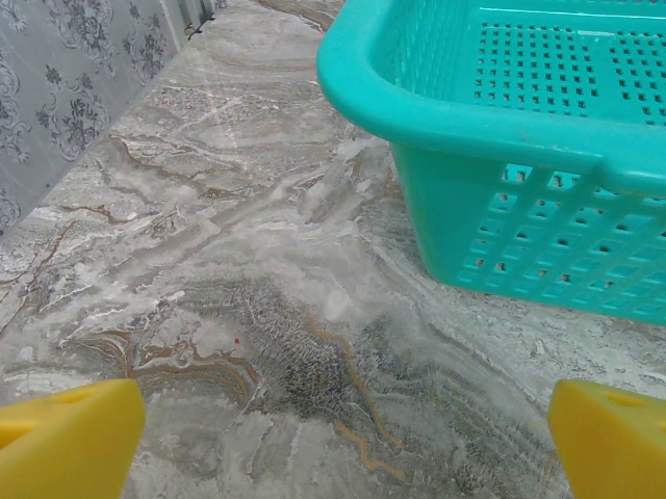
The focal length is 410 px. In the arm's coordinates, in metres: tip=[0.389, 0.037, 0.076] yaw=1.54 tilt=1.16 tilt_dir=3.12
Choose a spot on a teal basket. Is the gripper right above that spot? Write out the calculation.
Teal basket: pixel (544, 202)
Where the gripper would land: (350, 466)
Gap right in the image ≈ 0.058 m
Gap up in the image ≈ 0.051 m
Image right, in the arm's axes = (cos(yaw), sin(yaw)) = (cos(1.54), sin(1.54)) = (0.031, 1.000)
Image up, in the arm's axes = (-sin(yaw), cos(yaw)) = (-1.000, 0.031)
Move = gap right * image right + gap up * image up = 0.058 * (0.031, 1.000) + 0.051 * (-1.000, 0.031) = (-0.049, 0.060) m
Target = tip + move = (0.389, 0.037) + (-0.049, 0.060) = (0.340, 0.097) m
Distance to move = sqrt((-0.049)^2 + 0.060^2) = 0.077 m
Lined up (within 0.02 m)? 0.077 >= 0.02, so no
